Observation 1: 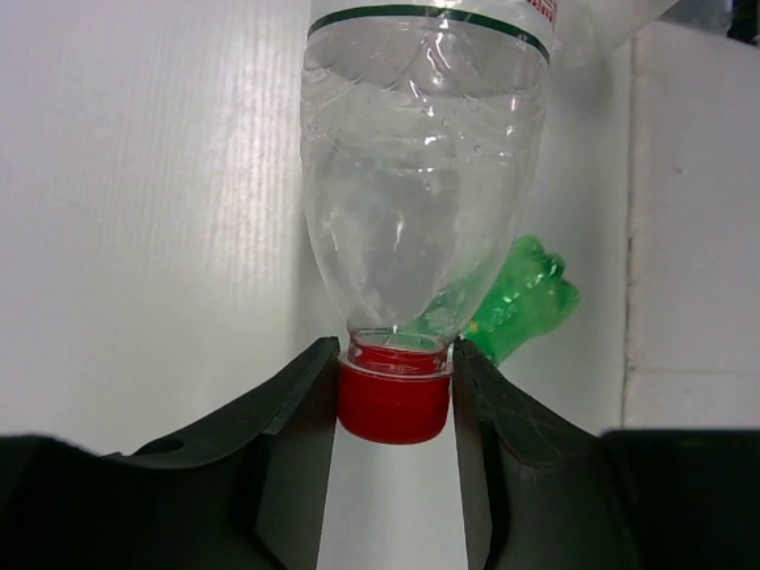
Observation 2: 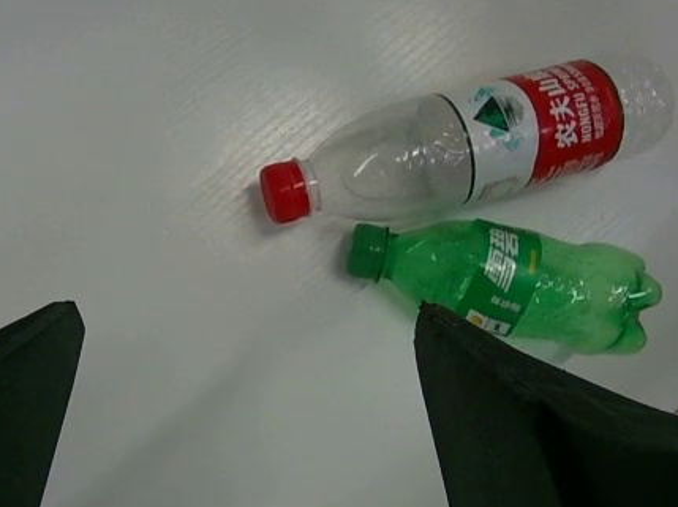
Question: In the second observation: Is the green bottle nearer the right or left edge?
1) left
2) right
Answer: 2

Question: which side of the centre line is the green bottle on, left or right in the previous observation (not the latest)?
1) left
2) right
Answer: 2

